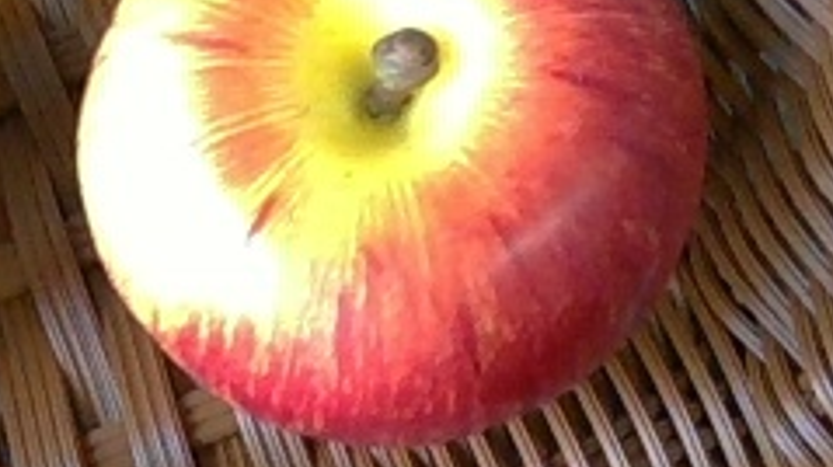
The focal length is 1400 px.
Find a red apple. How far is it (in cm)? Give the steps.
Pixel: (392, 127)
Edges: (78, 142), (705, 142)
Apparent span = 705 − 78 = 627 px
Real span ≈ 6.9 cm
Distance = focal length × real span ÷ apparent span = 1400 × 6.9 ÷ 627 = 15.4 cm
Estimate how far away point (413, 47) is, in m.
0.142
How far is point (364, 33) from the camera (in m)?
0.147
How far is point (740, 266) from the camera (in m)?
0.198
